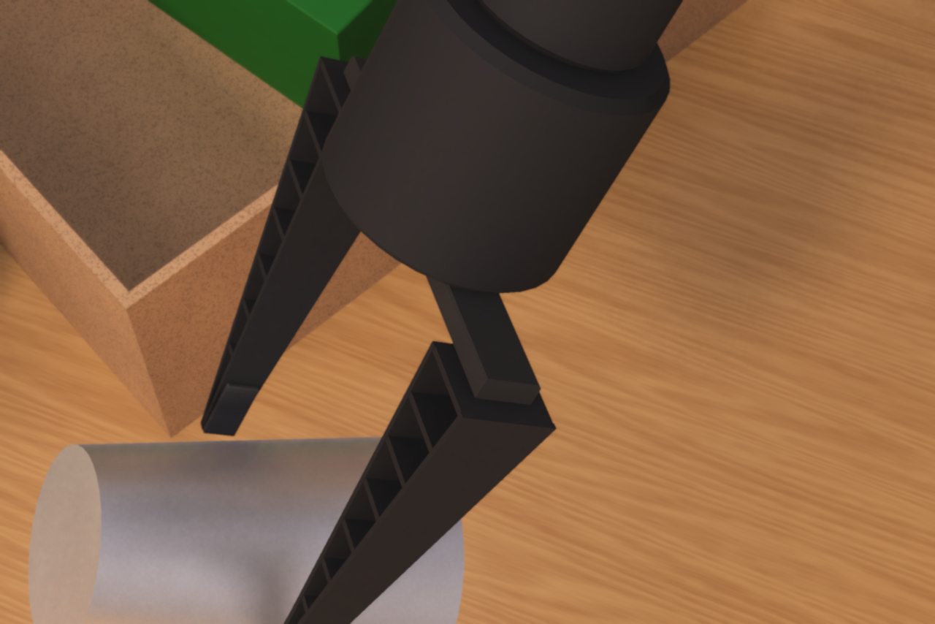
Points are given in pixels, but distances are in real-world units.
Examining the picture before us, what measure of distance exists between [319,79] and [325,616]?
0.134 m

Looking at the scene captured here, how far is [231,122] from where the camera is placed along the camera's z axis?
0.882 metres

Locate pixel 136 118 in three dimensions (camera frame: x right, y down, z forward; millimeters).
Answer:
(-155, -91, 883)

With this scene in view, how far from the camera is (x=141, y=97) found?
0.889 metres

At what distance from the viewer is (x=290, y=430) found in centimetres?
81.3

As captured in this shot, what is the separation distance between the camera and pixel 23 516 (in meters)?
0.794

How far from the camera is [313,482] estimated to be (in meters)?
0.492

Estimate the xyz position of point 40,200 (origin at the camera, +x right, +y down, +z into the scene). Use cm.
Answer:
(-16.4, -4.3, 72.6)

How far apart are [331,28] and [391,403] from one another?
0.163 meters

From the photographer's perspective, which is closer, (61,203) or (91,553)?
(91,553)

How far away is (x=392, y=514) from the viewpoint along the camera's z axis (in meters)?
0.420

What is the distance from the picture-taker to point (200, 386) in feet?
2.608

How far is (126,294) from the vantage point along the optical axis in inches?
27.85

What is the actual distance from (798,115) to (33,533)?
494mm

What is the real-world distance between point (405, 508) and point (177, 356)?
35.9cm

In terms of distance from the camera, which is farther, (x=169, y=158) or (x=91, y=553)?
(x=169, y=158)

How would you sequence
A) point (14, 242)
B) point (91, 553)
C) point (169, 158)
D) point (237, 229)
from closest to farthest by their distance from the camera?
point (91, 553) → point (237, 229) → point (14, 242) → point (169, 158)

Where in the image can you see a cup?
(210,534)
